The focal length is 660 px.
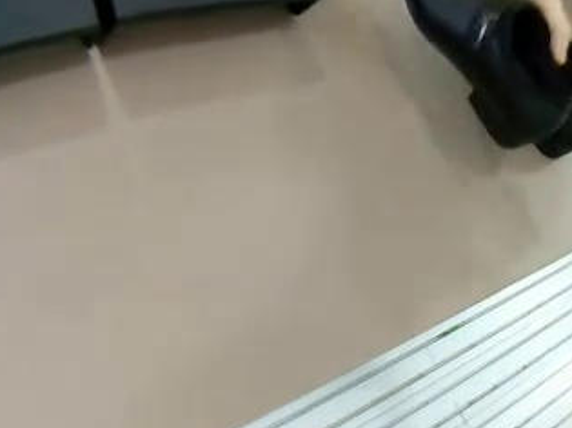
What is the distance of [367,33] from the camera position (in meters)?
0.732

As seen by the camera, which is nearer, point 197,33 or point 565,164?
point 197,33

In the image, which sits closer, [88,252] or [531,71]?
[88,252]

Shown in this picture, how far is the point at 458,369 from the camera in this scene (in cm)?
76.1

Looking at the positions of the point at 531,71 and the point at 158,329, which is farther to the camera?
the point at 531,71

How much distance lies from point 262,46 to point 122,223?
246 mm

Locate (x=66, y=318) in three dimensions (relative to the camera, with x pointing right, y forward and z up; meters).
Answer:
(-0.171, 0.488, -0.076)

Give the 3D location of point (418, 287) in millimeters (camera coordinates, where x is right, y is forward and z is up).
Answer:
(126, 619, -70)

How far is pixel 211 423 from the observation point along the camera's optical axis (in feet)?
1.626

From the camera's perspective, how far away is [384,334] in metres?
0.585

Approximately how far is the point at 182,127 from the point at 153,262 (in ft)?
0.432

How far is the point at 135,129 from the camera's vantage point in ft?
1.890

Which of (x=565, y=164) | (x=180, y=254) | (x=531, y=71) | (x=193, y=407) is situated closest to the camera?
(x=193, y=407)

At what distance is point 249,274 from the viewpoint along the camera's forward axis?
560mm

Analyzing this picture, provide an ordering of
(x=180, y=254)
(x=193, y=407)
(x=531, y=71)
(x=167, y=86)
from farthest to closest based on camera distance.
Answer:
(x=531, y=71), (x=167, y=86), (x=180, y=254), (x=193, y=407)

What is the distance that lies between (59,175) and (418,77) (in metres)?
0.414

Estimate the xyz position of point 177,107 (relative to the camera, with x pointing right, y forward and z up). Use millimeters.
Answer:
(-101, 600, 98)

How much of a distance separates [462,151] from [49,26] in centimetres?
44.9

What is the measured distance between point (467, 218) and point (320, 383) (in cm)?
25.4

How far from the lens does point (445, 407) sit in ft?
2.402

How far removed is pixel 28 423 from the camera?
44.4 cm

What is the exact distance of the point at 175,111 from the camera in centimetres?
59.8

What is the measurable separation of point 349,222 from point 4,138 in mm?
322
